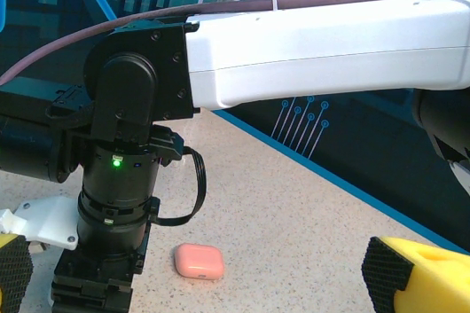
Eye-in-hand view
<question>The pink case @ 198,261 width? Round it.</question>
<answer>about 0.04 m</answer>
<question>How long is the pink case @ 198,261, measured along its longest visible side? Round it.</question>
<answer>about 0.06 m</answer>
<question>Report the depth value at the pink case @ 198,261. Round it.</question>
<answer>about 0.41 m</answer>
